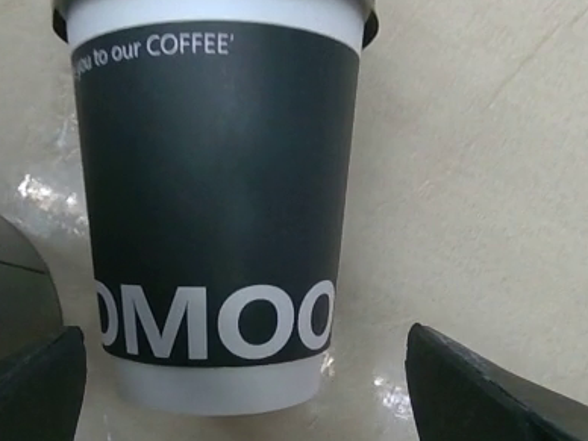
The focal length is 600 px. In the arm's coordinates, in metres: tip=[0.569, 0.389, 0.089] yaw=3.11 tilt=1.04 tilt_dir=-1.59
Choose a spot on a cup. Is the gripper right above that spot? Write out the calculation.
Cup: pixel (215, 25)
Going straight down, the gripper lands at: (244, 340)
Offset right in the image ~ -0.006 m
Offset up in the image ~ 0.068 m
Image right, in the arm's axes = (cos(yaw), sin(yaw)) = (cos(3.11), sin(3.11)) = (-1.000, 0.032)
Image up, in the arm's axes = (-sin(yaw), cos(yaw)) = (-0.032, -1.000)
Move = offset right * image right + offset up * image up = -0.006 * (-1.000, 0.032) + 0.068 * (-0.032, -1.000) = (0.004, -0.068) m
Goal = tip + move = (0.569, 0.389) + (0.004, -0.068) = (0.573, 0.321) m
Length of the move = sqrt(0.004**2 + (-0.068)**2) = 0.068 m
Lined up (within 0.02 m)? 0.068 >= 0.02, so no
